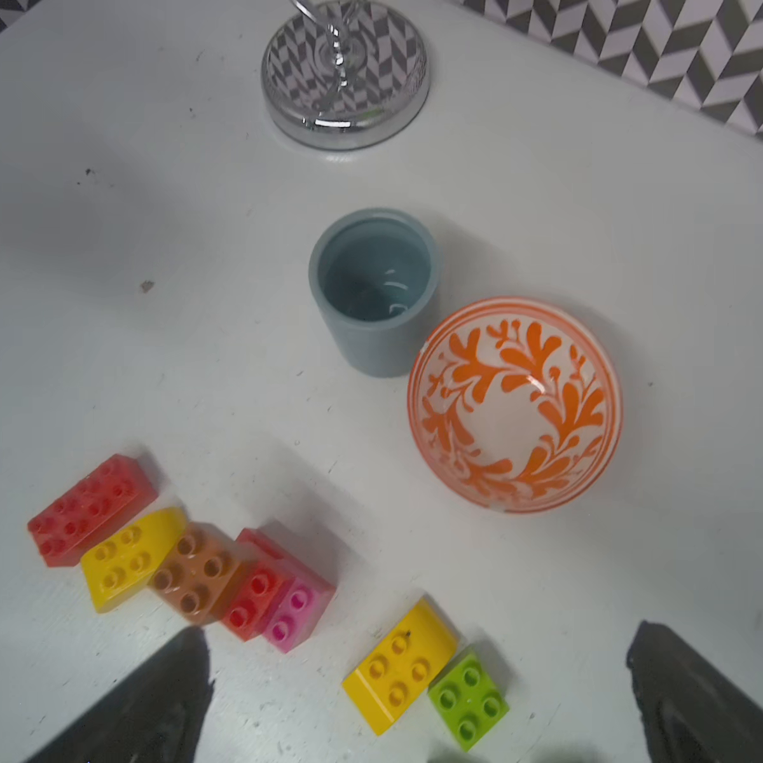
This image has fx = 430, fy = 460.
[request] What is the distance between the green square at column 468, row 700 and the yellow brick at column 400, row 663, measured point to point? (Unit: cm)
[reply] approx. 3.9 centimeters
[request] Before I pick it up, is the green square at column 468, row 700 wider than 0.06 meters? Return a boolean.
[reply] false
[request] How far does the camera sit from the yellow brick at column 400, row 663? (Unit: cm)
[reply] approx. 22.8 centimeters
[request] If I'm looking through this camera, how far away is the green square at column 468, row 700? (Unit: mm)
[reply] approx. 223 millimeters
